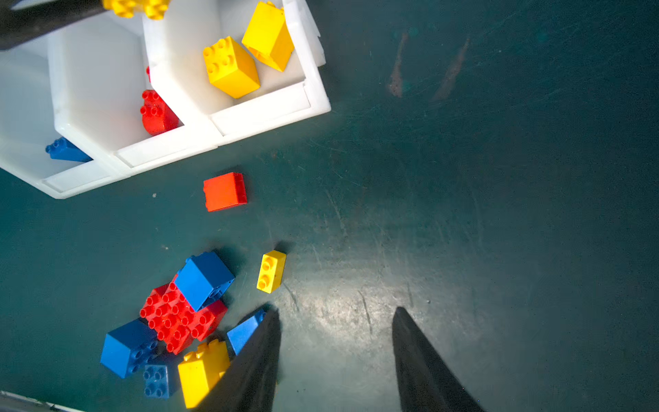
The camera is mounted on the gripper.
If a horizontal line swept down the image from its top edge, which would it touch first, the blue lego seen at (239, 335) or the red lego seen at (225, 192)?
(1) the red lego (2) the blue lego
1

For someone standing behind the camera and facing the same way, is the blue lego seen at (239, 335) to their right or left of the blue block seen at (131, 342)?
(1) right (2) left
1

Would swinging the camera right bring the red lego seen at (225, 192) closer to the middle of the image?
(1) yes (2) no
2

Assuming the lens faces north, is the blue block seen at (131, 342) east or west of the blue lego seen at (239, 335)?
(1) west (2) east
1

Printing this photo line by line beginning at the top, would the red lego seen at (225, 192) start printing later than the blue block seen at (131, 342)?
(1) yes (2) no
2

